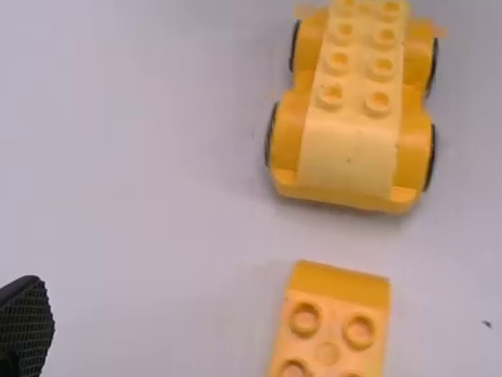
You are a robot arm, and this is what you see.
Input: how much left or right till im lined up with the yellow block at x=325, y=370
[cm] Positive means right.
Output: 1.1
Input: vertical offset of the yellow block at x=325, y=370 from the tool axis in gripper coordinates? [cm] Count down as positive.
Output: 5.1
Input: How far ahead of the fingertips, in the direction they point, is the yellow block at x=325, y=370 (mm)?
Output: 23
